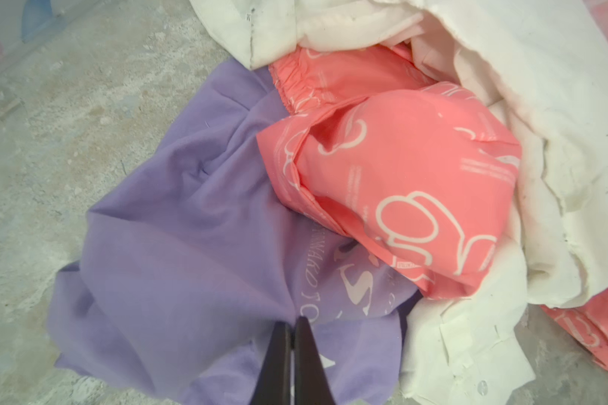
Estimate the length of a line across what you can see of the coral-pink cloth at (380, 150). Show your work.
Physical size ~ 18.5 cm
Edges: (275, 82), (502, 229)
Apparent size = sqrt((502 - 275)**2 + (229 - 82)**2) = 270 px
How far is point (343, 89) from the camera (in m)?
0.216
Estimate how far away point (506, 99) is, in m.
0.178
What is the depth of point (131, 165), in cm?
21.0
